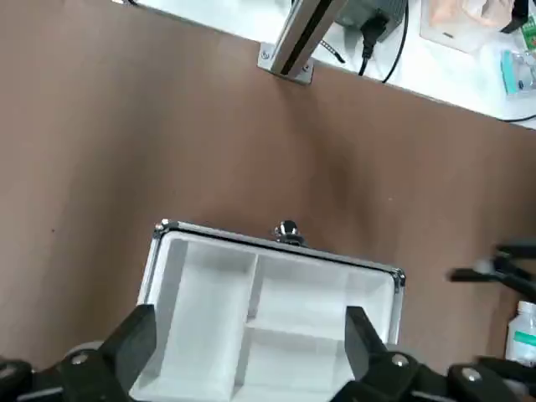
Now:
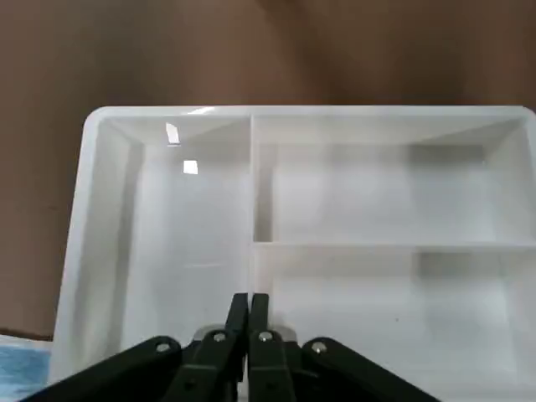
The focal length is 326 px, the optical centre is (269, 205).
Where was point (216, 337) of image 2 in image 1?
on the gripper
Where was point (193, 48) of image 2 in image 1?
[218, 115]
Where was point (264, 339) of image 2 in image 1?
on the gripper
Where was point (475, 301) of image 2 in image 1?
hidden
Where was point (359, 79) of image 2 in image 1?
[354, 166]
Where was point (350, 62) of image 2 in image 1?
[348, 151]
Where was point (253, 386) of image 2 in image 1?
on the gripper
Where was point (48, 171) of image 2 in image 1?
[62, 198]
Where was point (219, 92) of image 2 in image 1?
[233, 156]
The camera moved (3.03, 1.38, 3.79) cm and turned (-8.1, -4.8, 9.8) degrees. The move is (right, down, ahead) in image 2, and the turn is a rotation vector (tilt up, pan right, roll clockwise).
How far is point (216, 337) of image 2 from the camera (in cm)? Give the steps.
In image 1: it moves with the camera, so can't triangulate
Depth by eye ~ 10.8 cm
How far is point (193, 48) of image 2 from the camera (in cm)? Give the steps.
In image 1: (218, 115)
Lens distortion: small
With the camera's turn undone = (218, 115) rotated by (8.1, 4.8, -9.8) degrees = (225, 73)
Shift in x = 225 - 193 = 32 px
Pixels from centre = 225 - 269 = -44 px
Depth = (focal length * move right - pixels from centre * move ahead) / shift = (326 * 3.03 - (-44) * 3.79) / 32 = (987.78 - (-166.76)) / 32 = 1154.54 / 32 = 36.1 cm
